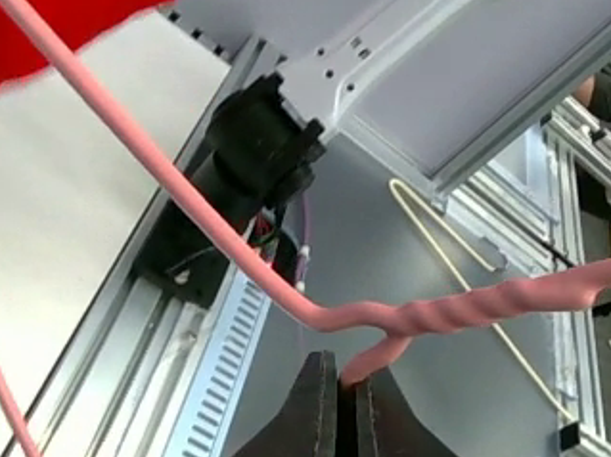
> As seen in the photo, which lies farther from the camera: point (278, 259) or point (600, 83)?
Point (600, 83).
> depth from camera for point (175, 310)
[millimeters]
About 592 mm.
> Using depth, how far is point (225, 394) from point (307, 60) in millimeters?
About 260 mm.
